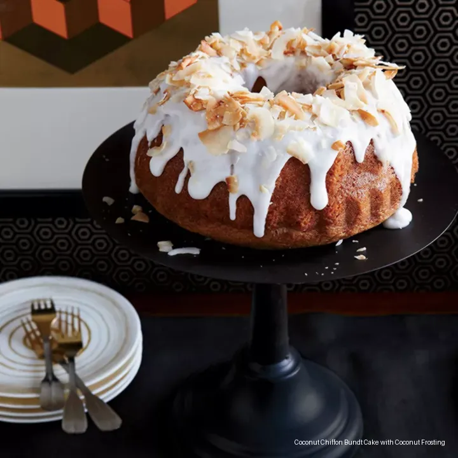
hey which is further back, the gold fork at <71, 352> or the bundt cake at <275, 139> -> In this photo, of the gold fork at <71, 352> and the bundt cake at <275, 139>, the more distant one is the gold fork.
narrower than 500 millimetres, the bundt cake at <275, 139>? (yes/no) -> Yes.
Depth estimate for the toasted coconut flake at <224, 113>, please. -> The camera is separated from the toasted coconut flake at <224, 113> by 91.2 centimetres.
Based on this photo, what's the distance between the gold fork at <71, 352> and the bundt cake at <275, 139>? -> The Euclidean distance from the gold fork at <71, 352> to the bundt cake at <275, 139> measures 35.4 centimetres.
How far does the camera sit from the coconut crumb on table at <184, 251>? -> From the viewpoint of this photo, the coconut crumb on table at <184, 251> is 92.6 centimetres away.
